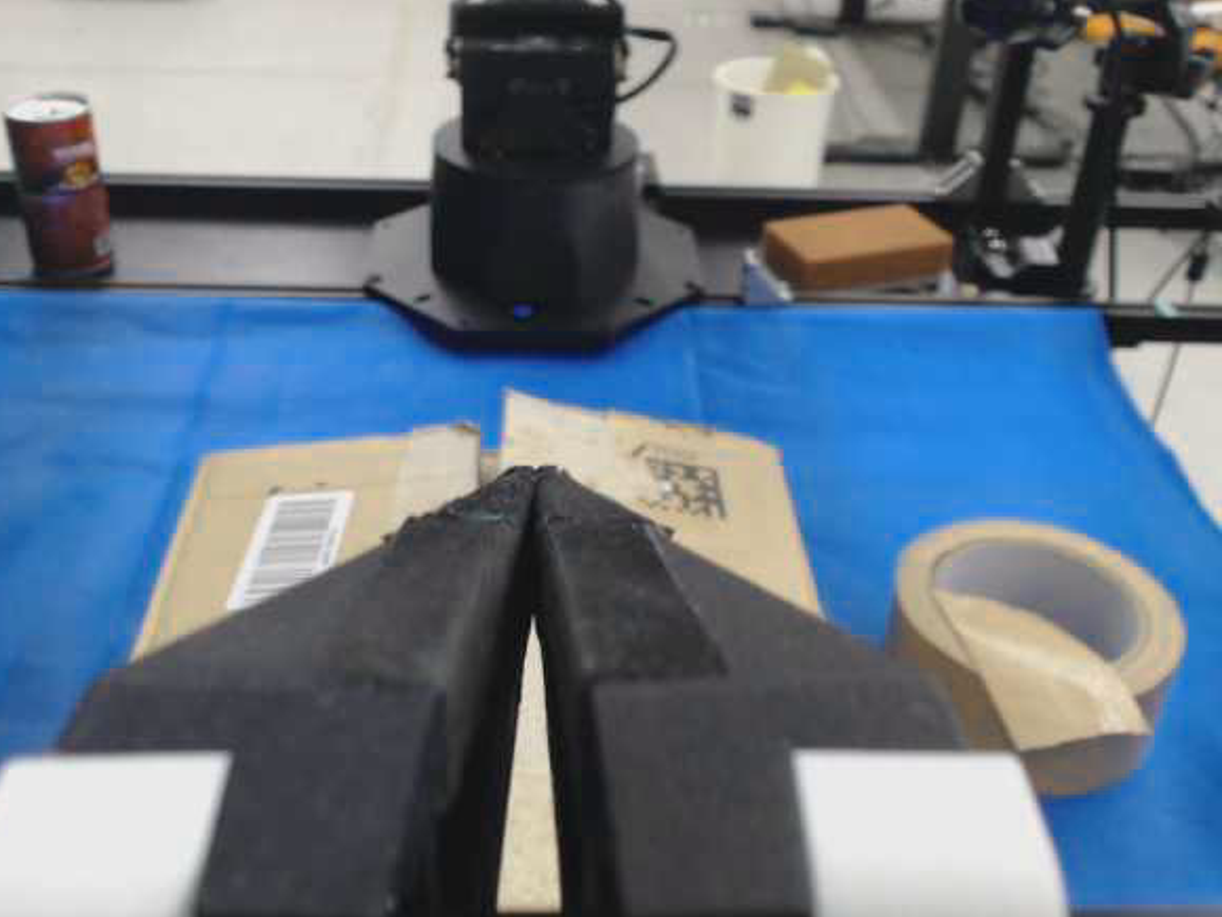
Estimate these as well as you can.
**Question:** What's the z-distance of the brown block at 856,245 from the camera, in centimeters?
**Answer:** Roughly 82.4 centimeters.

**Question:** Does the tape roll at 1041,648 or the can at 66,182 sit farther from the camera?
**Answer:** The can.

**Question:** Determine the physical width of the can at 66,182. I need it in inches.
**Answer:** Roughly 2.1 inches.

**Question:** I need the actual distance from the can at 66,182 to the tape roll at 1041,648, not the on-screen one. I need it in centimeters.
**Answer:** Roughly 81.7 centimeters.

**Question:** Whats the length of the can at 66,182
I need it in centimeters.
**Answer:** Roughly 11.4 centimeters.

